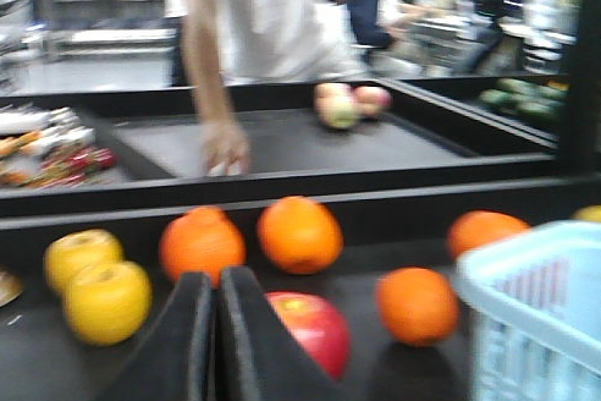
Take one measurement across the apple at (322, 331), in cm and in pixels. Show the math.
Physical size: about 7.7 cm
Opposite edges: (291, 291), (346, 363)
Size in pixels = sqrt((346 - 291)^2 + (363 - 291)^2) = 91 px
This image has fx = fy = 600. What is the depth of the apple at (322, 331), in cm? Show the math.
Depth = focal length * physical size / size in pixels = 600 * 7.7 / 91 = 50.8 cm
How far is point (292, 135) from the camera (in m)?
1.400
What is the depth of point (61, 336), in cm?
62.1
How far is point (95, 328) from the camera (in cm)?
58.9
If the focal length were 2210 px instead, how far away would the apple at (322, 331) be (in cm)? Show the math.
Depth = focal length * physical size / size in pixels = 2210 * 7.7 / 91 = 187.0 cm
